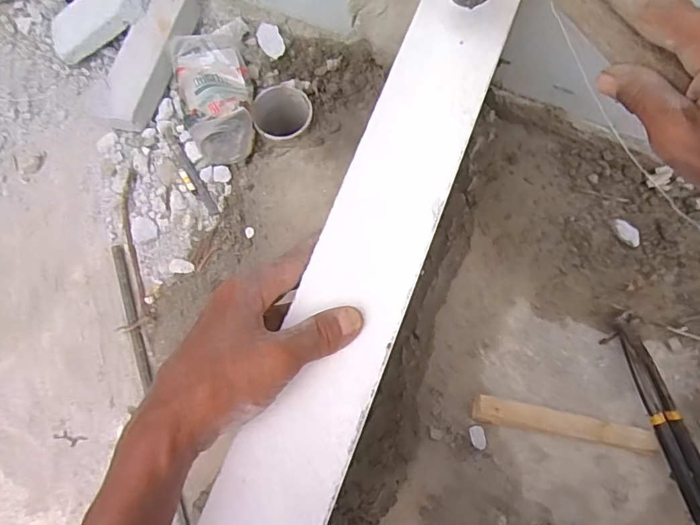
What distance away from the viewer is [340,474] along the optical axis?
314 mm

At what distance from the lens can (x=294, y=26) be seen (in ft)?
2.148

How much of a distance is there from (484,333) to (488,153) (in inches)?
8.65

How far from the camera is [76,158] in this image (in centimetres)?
63.5

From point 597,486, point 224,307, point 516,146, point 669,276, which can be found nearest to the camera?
point 224,307

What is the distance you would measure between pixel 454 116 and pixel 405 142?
0.043 meters

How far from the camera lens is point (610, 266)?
571mm

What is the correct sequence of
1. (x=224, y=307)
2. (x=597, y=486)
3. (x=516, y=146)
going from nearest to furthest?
1. (x=224, y=307)
2. (x=597, y=486)
3. (x=516, y=146)

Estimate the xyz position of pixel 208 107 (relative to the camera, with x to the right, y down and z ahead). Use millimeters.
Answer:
(-169, -185, 596)

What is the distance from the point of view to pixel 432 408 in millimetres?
533

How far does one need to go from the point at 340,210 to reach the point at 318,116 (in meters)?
0.311

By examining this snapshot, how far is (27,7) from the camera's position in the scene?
27.48 inches

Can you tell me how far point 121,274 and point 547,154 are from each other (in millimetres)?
536

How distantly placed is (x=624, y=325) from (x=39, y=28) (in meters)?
0.829

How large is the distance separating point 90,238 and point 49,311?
9.6cm

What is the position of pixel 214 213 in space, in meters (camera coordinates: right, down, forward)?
(-0.163, -0.059, 0.603)

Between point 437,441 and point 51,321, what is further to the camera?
point 51,321

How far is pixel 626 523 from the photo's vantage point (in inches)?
19.80

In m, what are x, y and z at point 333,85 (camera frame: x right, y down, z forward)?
(-0.021, -0.228, 0.644)

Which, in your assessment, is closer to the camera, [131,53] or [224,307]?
[224,307]

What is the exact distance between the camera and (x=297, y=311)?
0.345 metres

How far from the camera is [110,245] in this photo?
1.974ft

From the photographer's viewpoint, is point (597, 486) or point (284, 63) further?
point (284, 63)
